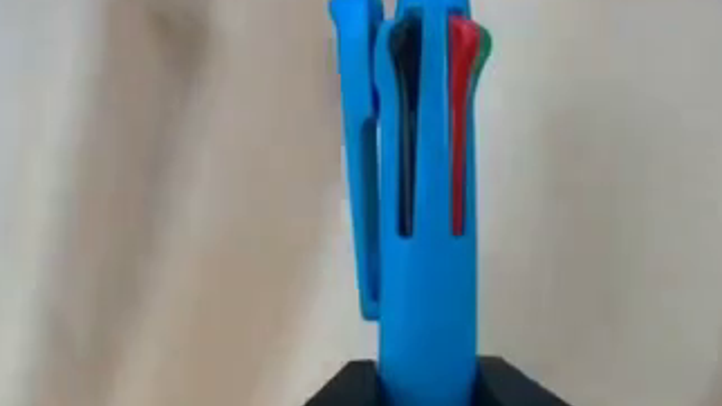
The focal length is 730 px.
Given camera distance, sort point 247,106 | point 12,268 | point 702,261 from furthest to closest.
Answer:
point 12,268 → point 247,106 → point 702,261

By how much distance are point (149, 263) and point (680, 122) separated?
0.130 meters

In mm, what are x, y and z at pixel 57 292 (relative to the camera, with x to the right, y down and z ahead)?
(-84, 25, 199)

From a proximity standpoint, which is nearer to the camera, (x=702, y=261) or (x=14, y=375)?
(x=702, y=261)

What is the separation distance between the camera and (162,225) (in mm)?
187

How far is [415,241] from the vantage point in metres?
0.091

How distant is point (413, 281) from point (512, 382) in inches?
0.75

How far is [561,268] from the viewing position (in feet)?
0.500

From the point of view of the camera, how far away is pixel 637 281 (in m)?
0.147

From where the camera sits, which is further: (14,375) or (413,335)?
(14,375)

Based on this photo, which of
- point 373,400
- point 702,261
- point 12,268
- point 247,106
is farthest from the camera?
point 12,268

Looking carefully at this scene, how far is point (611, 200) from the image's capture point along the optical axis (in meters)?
0.149

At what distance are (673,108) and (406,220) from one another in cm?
8.0

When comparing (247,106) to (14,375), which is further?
(14,375)

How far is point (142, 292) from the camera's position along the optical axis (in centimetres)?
19.0

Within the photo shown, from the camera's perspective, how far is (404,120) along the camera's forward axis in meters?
0.090

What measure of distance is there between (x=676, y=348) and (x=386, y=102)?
9.1 cm

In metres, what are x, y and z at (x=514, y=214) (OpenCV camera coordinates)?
(0.033, 0.003, 0.156)

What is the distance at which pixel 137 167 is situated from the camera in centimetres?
18.9

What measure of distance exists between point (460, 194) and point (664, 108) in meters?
0.074

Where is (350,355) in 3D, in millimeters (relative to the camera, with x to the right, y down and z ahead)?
(-2, 36, 169)

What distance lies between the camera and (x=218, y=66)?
180mm

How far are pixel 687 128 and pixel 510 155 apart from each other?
0.114ft
